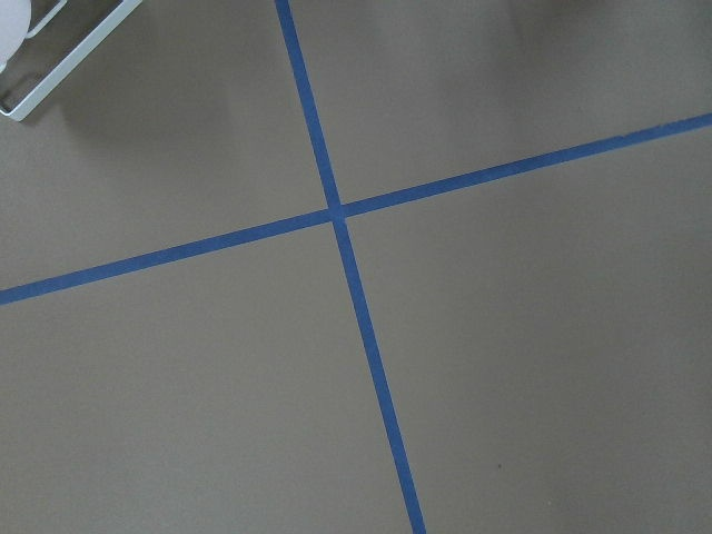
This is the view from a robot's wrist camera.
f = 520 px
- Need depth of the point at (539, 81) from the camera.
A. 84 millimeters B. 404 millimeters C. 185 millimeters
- B. 404 millimeters
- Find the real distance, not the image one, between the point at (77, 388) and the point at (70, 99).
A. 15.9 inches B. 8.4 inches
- B. 8.4 inches
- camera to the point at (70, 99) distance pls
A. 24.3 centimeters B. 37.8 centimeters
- B. 37.8 centimeters
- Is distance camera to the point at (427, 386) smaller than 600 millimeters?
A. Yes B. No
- A. Yes
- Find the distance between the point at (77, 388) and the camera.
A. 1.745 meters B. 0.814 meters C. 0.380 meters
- C. 0.380 meters
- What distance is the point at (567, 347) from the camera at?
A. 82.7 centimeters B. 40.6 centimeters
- B. 40.6 centimeters
